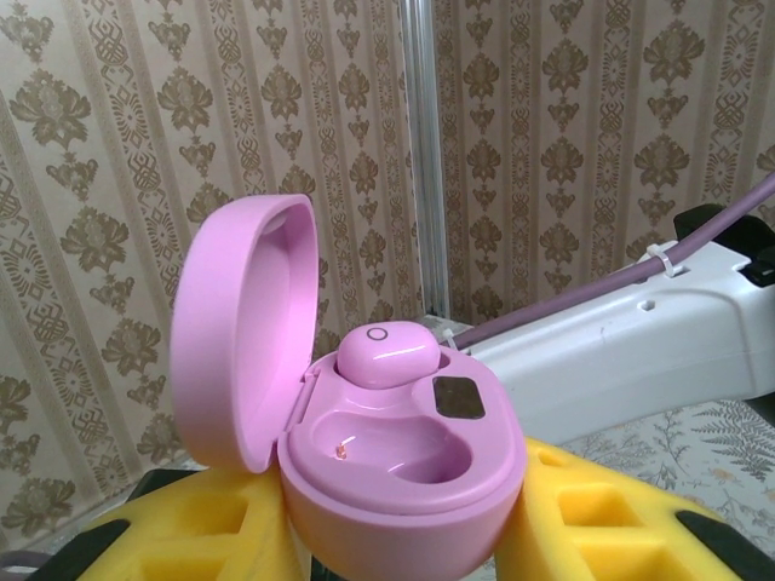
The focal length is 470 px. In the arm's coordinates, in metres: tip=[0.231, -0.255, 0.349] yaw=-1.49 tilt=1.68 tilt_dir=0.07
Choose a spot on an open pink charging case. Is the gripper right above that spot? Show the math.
Open pink charging case: pixel (412, 490)
Going straight down, the gripper lands at: (400, 463)
Gap right in the image ≈ 0.004 m
Gap up in the image ≈ -0.028 m
Image right, in the arm's axes = (cos(yaw), sin(yaw)) = (cos(-1.49), sin(-1.49)) = (0.081, -0.997)
Image up, in the arm's axes = (-sin(yaw), cos(yaw)) = (0.997, 0.081)
Move = gap right · image right + gap up · image up = 0.004 · (0.081, -0.997) + (-0.028) · (0.997, 0.081) = (-0.028, -0.006) m
Goal = tip + move = (0.231, -0.255) + (-0.028, -0.006) = (0.203, -0.261) m
Distance to move = √((-0.028)² + (-0.006)²) = 0.029 m
Lined up (within 0.02 m)? 0.029 ≥ 0.02, so no
